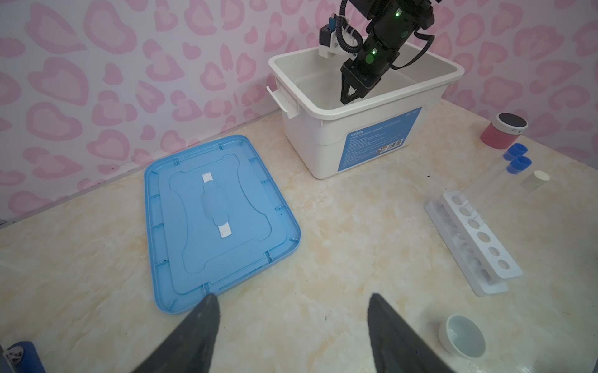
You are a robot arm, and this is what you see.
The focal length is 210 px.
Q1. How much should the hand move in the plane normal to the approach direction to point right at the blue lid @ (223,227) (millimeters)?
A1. The alignment correction needed for the blue lid @ (223,227) in gripper coordinates is 122 millimeters to the left and 151 millimeters down.

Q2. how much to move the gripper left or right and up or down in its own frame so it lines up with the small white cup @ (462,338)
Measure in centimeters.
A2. In gripper coordinates, pointing the fingers straight at the small white cup @ (462,338) calls for a shift of 22.5 centimeters to the right and 20.0 centimeters down.

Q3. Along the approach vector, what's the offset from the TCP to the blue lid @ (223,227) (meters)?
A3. Estimated 0.256 meters.

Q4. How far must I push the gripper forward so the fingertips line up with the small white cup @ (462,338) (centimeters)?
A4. About 9.5 centimeters.

